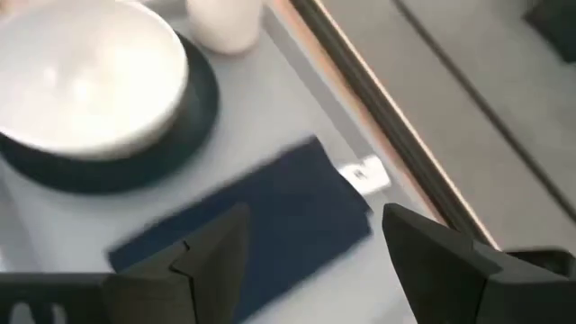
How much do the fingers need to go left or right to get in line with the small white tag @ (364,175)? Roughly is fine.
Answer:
Right by 7 centimetres.
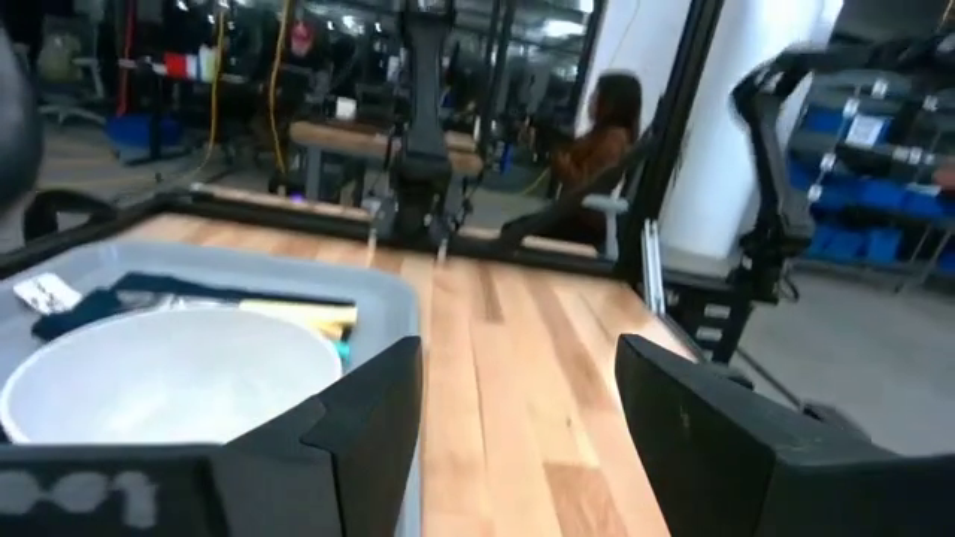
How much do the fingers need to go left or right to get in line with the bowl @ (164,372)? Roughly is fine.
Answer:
Left by 21 centimetres.
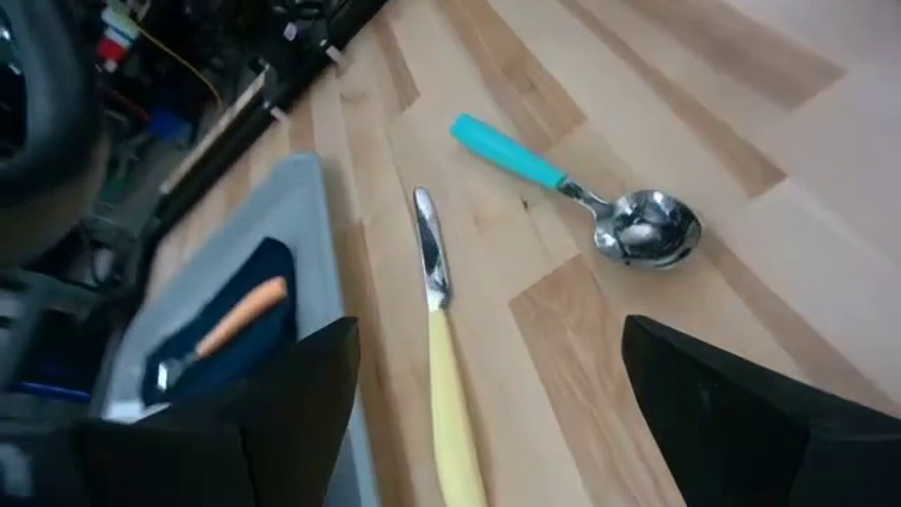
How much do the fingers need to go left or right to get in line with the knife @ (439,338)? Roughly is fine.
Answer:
Left by 2 centimetres.
